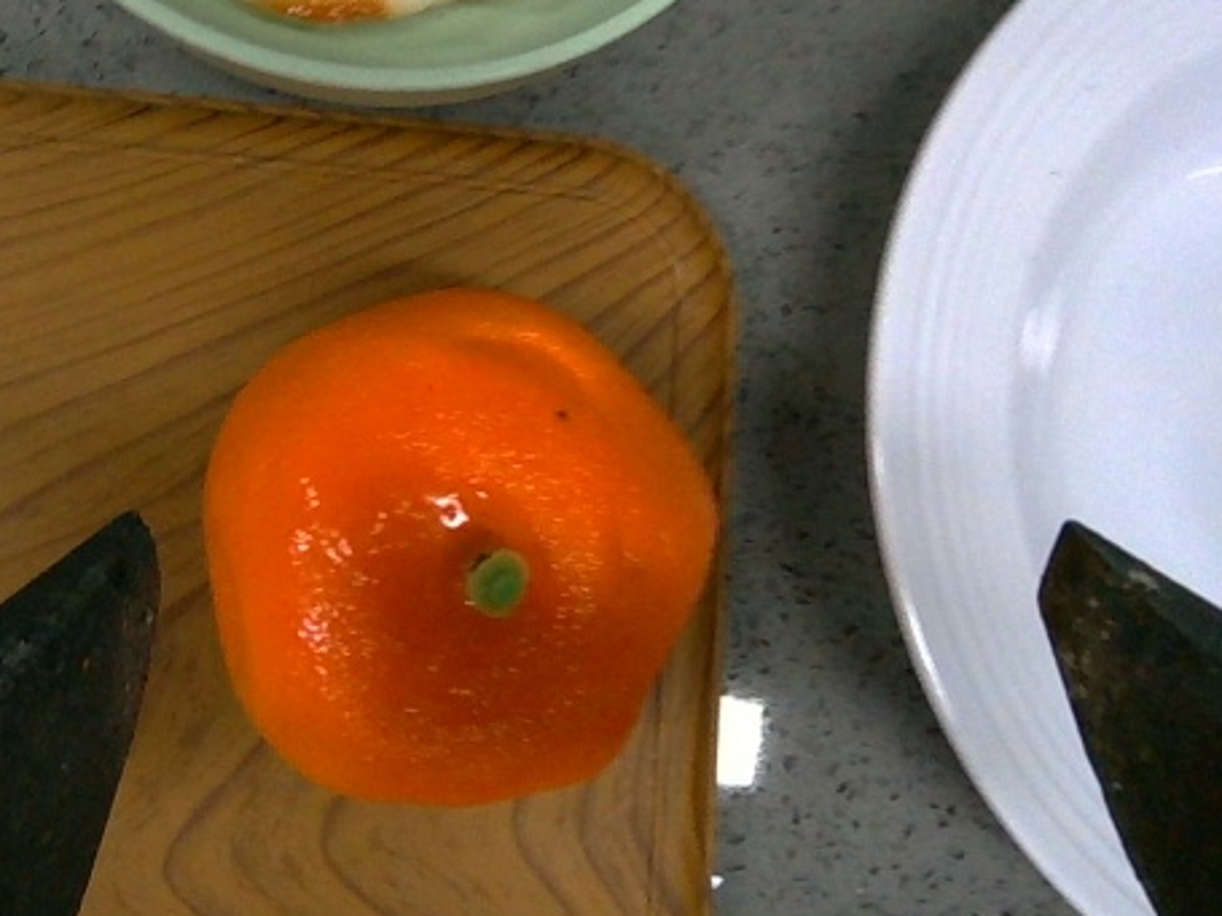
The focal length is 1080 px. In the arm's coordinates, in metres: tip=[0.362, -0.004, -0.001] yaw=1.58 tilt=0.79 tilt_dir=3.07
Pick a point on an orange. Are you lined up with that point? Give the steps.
Orange: pixel (463, 538)
Going straight down, the gripper lands at: (547, 579)
Gap right in the image: about -0.010 m
Gap up in the image: about 0.005 m
Image right, in the arm's axes = (cos(yaw), sin(yaw)) = (cos(1.58), sin(1.58)) = (-0.009, 1.000)
Image up, in the arm's axes = (-sin(yaw), cos(yaw)) = (-1.000, -0.009)
Move = gap right * image right + gap up * image up = -0.010 * (-0.009, 1.000) + 0.005 * (-1.000, -0.009) = (-0.005, -0.010) m
Target = tip + move = (0.362, -0.004) + (-0.005, -0.010) = (0.357, -0.014) m
Length of the move = sqrt((-0.005)^2 + (-0.010)^2) = 0.011 m
Lined up (within 0.02 m)? 0.011 < 0.02, so yes
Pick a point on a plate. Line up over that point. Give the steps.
Plate: pixel (1137, 294)
Going straight down, the gripper lands at: (547, 579)
Gap right in the image: about 0.134 m
Gap up in the image: about 0.066 m
Image right, in the arm's axes = (cos(yaw), sin(yaw)) = (cos(1.58), sin(1.58)) = (-0.009, 1.000)
Image up, in the arm's axes = (-sin(yaw), cos(yaw)) = (-1.000, -0.009)
Move = gap right * image right + gap up * image up = 0.134 * (-0.009, 1.000) + 0.066 * (-1.000, -0.009) = (-0.067, 0.133) m
Target = tip + move = (0.362, -0.004) + (-0.067, 0.133) = (0.295, 0.129) m
Length of the move = sqrt((-0.067)^2 + 0.133^2) = 0.149 m
Lined up before the move (within 0.02 m)? 0.149 >= 0.02, so no
